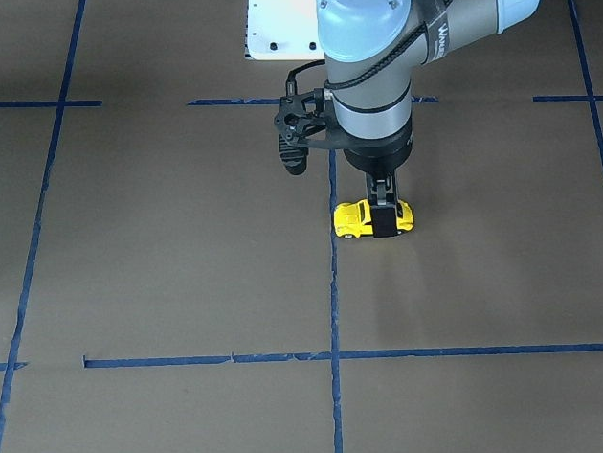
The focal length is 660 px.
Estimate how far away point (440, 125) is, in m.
0.983
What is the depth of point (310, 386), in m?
0.817
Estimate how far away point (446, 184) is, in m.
0.946
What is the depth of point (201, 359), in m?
0.823
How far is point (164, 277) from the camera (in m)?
0.868
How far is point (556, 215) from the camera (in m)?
0.930
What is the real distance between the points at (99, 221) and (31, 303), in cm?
13.6
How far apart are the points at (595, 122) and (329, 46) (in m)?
0.595
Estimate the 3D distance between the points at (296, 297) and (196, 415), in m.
0.191
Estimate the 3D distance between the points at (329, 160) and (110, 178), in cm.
30.7
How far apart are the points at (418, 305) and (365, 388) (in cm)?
13.1
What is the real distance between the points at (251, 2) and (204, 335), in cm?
55.6
